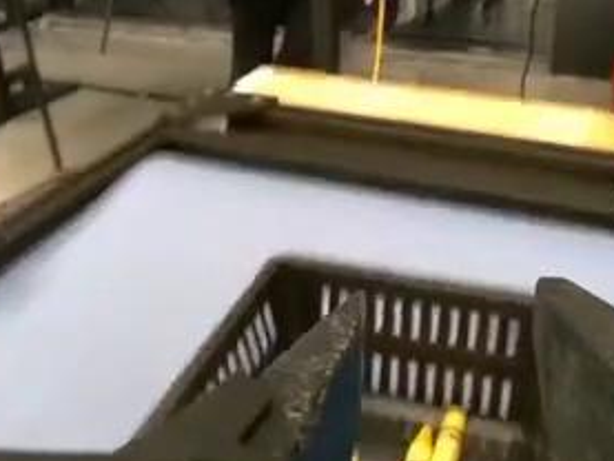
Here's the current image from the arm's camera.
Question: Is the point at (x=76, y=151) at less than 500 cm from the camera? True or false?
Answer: true

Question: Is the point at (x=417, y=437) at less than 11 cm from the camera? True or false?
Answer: false

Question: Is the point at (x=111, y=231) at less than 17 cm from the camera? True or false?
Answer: false

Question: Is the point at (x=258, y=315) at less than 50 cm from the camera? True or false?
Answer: true

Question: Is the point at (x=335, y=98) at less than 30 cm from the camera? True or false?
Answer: false

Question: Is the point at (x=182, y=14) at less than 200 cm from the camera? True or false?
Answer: false

